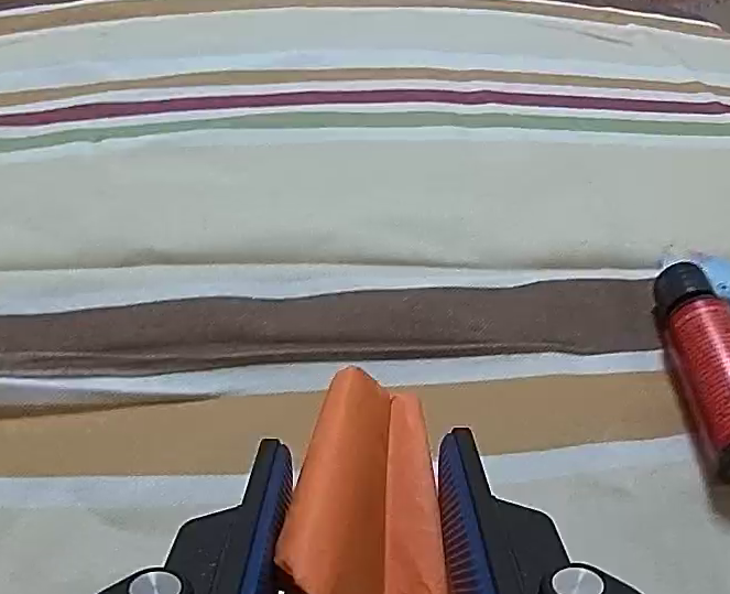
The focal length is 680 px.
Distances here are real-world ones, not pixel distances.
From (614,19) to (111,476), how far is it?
1.282 feet

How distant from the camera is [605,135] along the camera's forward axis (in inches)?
11.23

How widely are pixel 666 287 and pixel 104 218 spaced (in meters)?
0.19

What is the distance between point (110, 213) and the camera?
0.22 meters

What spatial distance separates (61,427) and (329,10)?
278mm

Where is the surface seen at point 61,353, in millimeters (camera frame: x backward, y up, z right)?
(-179, -16, -87)

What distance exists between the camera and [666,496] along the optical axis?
0.16 metres

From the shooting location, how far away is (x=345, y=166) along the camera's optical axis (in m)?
0.25

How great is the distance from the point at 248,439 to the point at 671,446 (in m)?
0.12

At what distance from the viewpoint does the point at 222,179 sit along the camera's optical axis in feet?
0.78

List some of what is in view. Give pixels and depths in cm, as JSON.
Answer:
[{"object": "red bottle", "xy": [725, 374], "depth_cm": 16.9}, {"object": "striped bed", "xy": [158, 170], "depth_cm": 24.0}, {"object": "folded orange paper", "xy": [363, 550], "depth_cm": 9.9}]

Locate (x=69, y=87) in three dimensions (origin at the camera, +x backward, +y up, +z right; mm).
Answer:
(-279, 96, -136)

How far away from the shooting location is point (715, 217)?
24.9 centimetres

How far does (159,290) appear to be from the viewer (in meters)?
0.20

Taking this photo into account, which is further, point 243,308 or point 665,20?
point 665,20

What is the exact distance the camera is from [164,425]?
16.7 centimetres

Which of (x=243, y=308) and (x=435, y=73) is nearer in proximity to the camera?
(x=243, y=308)

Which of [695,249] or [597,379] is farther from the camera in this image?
[695,249]
